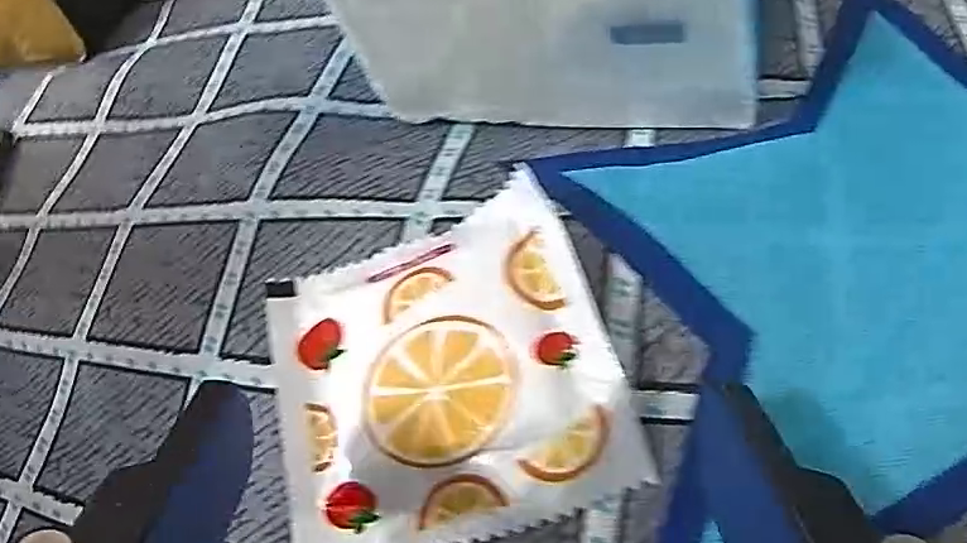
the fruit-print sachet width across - 65 mm
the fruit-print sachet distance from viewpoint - 138 mm
